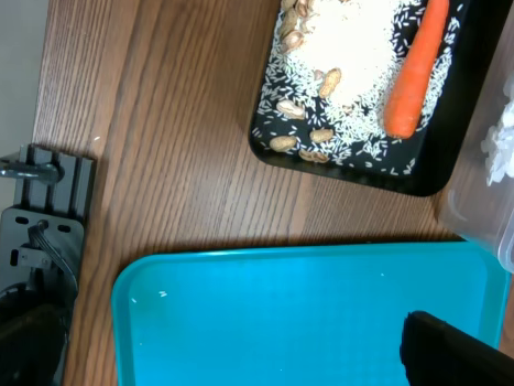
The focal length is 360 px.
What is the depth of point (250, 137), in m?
0.33
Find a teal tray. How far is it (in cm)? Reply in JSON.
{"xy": [265, 322], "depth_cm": 37.7}
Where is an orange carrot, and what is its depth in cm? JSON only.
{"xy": [404, 105], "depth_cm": 31.0}
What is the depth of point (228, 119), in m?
0.33
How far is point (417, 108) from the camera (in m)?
0.31
